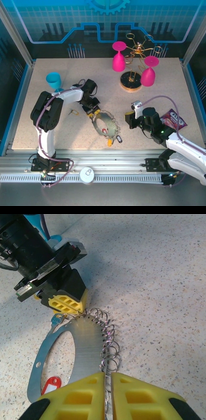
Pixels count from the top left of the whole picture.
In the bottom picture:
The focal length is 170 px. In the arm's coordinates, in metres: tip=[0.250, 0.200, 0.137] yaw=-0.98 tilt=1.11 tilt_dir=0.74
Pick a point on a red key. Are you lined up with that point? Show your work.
Red key: pixel (52, 384)
Where the gripper would land, going straight down: (140, 411)
Offset right in the image ≈ -0.121 m
Offset up in the image ≈ 0.039 m
Image right, in the arm's axes = (cos(yaw), sin(yaw)) = (cos(-0.98), sin(-0.98)) = (0.557, -0.830)
Image up, in the arm's axes = (-sin(yaw), cos(yaw)) = (0.830, 0.557)
Move = offset right × image right + offset up × image up = -0.121 × (0.557, -0.830) + 0.039 × (0.830, 0.557) = (-0.035, 0.122) m
Goal = tip + move = (0.250, 0.200) + (-0.035, 0.122) = (0.215, 0.322) m
Length of the move = √((-0.035)² + 0.122²) = 0.127 m
Lined up (within 0.02 m)? 0.127 ≥ 0.02, so no
